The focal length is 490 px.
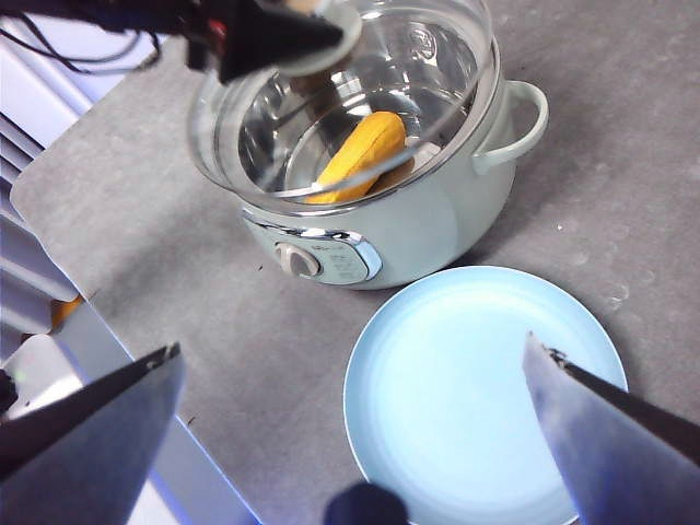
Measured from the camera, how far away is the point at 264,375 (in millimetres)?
445

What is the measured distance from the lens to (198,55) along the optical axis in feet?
1.194

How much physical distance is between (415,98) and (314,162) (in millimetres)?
116

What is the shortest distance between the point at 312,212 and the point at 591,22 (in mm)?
406

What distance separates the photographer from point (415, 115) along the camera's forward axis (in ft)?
1.604

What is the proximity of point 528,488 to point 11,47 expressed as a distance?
4.472 ft

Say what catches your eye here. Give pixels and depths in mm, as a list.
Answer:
- corn (359, 156): 423 mm

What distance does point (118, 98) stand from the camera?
2.506ft

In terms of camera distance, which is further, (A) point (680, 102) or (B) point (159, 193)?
(B) point (159, 193)

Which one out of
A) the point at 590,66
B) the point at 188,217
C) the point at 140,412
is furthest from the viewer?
the point at 188,217

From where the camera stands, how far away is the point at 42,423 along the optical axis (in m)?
0.085

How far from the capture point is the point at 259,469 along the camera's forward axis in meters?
0.402

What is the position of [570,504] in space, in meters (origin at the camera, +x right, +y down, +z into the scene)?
(0.134, 0.155, 0.314)

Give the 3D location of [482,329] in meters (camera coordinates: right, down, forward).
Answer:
(0.100, 0.055, 0.397)

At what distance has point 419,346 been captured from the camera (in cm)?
40.8

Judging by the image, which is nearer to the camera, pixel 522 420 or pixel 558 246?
pixel 522 420

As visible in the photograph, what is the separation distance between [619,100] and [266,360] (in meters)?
0.413

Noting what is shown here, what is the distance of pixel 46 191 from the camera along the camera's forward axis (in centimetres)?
69.6
